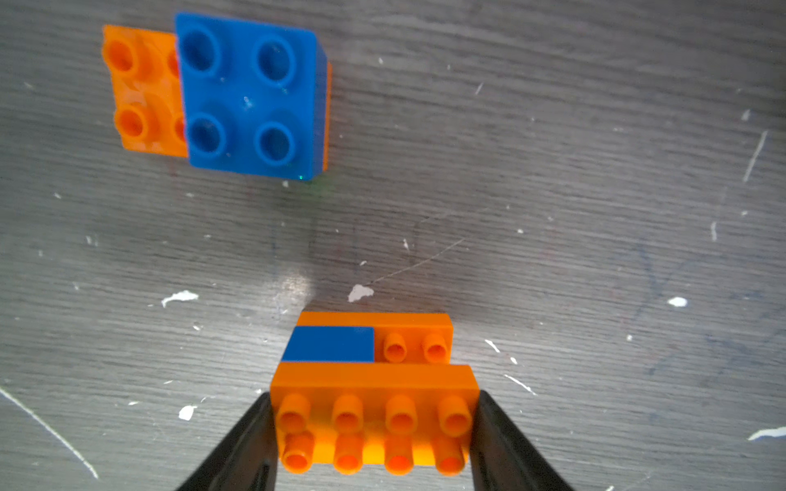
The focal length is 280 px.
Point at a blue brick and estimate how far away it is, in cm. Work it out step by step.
Position in the image: (317, 343)
Opposite edges: (288, 343), (373, 344)
Size in the image = √((373 - 288)² + (344 - 343)²) = 85 px
Actual size ≈ 2.9 cm
Distance from the camera = focal length · actual size / size in the image = 280 · 2.9 / 85 = 9.6 cm
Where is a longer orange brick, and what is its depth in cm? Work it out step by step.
Position in the image: (391, 415)
Opposite edges: (275, 417), (472, 420)
Size in the image = √((472 - 275)² + (420 - 417)²) = 197 px
Actual size ≈ 5.6 cm
Distance from the camera = focal length · actual size / size in the image = 280 · 5.6 / 197 = 8.0 cm
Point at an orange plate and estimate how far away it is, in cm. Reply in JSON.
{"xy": [140, 55], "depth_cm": 7.4}
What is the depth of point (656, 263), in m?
0.11
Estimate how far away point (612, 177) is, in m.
0.10
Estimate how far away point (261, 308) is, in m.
0.12
